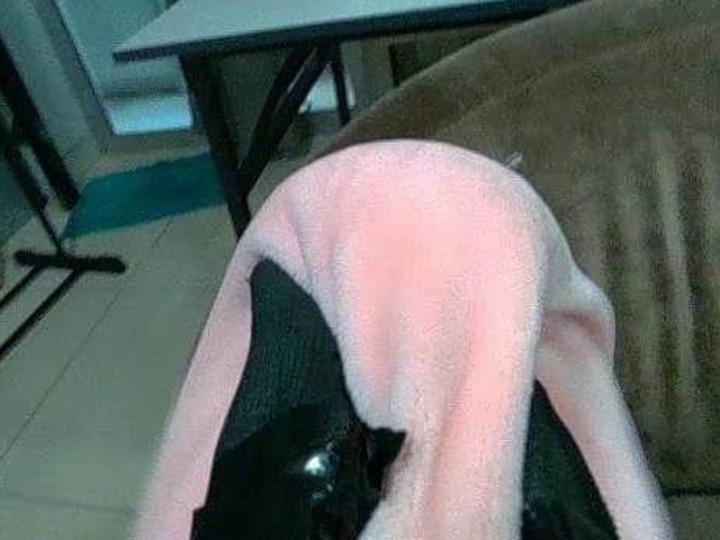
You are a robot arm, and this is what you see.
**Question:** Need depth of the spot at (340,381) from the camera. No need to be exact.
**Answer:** About 6 centimeters.

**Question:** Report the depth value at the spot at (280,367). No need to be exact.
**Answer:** I'd estimate 6 centimeters.

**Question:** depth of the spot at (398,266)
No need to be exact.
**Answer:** Roughly 7 centimeters.

